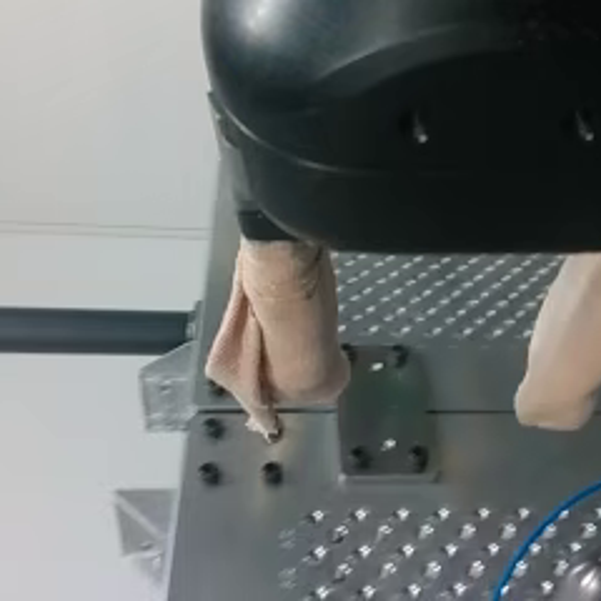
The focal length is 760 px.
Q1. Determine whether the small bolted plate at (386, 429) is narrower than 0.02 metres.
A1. No.

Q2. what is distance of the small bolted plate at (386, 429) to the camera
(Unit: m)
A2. Around 0.398 metres.

